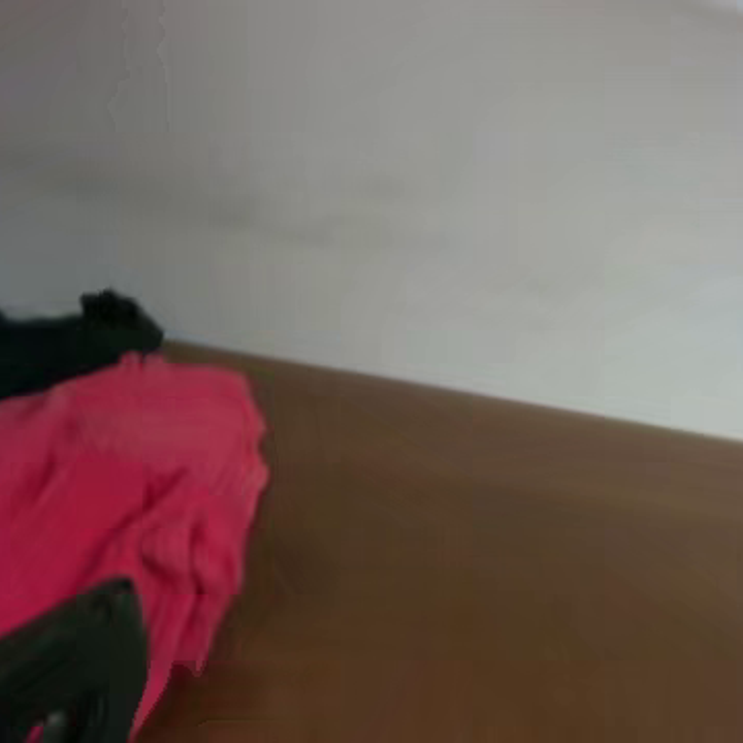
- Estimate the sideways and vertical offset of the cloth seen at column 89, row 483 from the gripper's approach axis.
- 0.177 m left, 0.109 m down
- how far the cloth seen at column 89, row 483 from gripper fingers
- About 0.276 m
